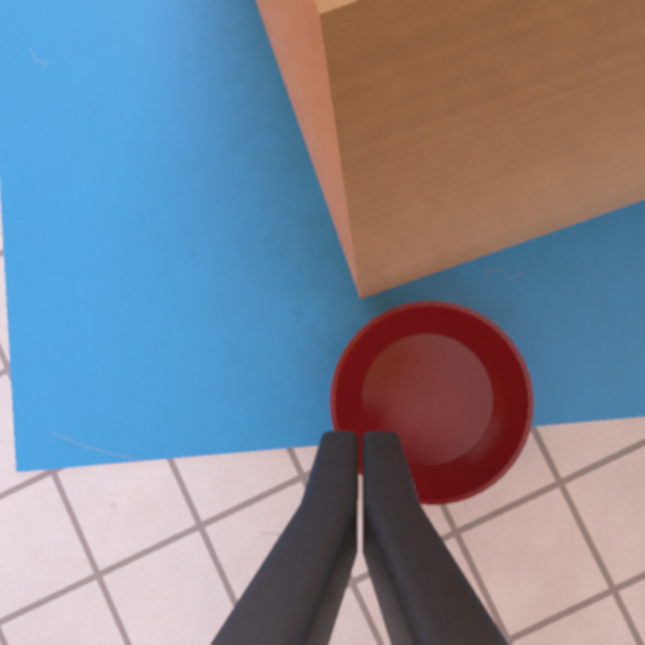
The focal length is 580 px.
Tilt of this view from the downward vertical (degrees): 6°
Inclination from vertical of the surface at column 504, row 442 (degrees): 33°
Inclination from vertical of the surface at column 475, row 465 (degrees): 39°
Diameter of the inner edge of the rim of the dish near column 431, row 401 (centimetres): 5.0 cm
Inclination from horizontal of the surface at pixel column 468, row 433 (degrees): 0°
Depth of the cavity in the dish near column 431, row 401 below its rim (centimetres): 1.1 cm
